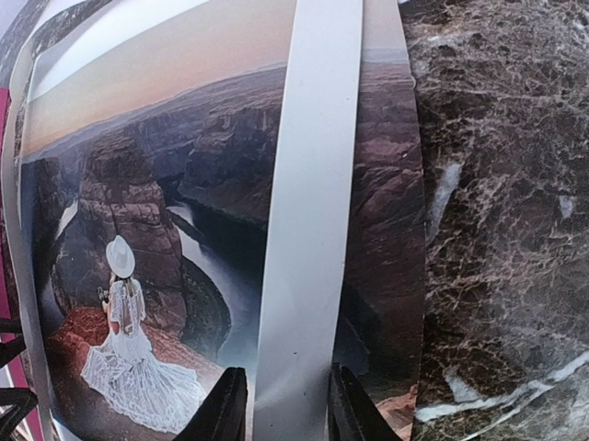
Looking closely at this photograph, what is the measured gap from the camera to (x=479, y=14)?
0.088 metres

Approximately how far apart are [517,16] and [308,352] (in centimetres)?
15.5

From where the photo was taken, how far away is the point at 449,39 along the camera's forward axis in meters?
0.093

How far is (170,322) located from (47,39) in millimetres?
310

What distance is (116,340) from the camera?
155mm

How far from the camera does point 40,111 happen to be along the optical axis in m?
0.200

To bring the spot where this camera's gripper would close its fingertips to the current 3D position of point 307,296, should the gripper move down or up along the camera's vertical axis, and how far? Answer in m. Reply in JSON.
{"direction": "up", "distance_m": 0.025}

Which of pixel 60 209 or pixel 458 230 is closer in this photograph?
pixel 458 230

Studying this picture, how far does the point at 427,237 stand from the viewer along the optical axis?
0.326ft

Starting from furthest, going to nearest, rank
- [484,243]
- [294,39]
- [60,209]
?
[60,209]
[294,39]
[484,243]

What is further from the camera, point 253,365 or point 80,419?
point 80,419

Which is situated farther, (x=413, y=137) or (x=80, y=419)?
(x=80, y=419)

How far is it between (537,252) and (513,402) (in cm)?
5.8

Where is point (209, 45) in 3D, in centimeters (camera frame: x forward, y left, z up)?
(13.1, 3.6, 8.3)

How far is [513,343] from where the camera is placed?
85 mm

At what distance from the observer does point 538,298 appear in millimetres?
82

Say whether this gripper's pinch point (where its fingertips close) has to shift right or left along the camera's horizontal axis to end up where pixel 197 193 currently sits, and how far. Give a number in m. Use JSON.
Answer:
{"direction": "left", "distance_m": 0.038}

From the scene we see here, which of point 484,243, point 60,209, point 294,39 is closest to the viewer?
point 484,243

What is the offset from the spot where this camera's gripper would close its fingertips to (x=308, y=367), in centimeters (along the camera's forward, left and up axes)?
(1.5, -0.8, -0.3)

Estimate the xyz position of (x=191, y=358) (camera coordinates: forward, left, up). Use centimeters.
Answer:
(13.3, 4.4, -6.4)

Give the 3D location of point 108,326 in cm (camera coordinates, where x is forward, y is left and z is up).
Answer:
(15.8, 10.4, -6.2)

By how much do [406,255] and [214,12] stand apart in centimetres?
14.1

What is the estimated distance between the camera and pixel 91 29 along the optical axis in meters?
0.176

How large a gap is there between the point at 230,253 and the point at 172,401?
0.091m

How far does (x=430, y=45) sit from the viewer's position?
9.7 cm

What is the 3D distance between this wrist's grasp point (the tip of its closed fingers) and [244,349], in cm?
3.4

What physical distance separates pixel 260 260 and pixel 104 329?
4.64 inches
